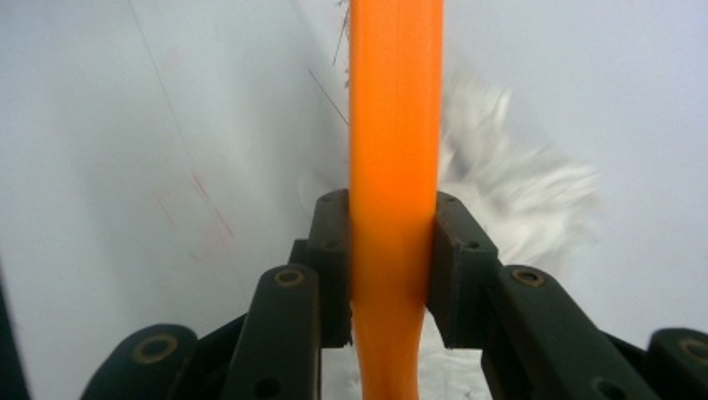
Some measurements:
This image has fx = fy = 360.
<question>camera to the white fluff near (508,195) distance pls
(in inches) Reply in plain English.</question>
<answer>From the viewpoint of this photo, the white fluff near (508,195) is 7.7 in away.</answer>
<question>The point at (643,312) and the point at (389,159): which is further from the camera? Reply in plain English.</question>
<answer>Between the point at (643,312) and the point at (389,159), the greater distance from the camera belongs to the point at (643,312).</answer>
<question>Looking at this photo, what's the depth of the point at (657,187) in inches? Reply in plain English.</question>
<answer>Looking through the camera, the point at (657,187) is about 7.8 in away.</answer>
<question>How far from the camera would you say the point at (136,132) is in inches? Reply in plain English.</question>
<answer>The point at (136,132) sits 7.9 in from the camera.</answer>
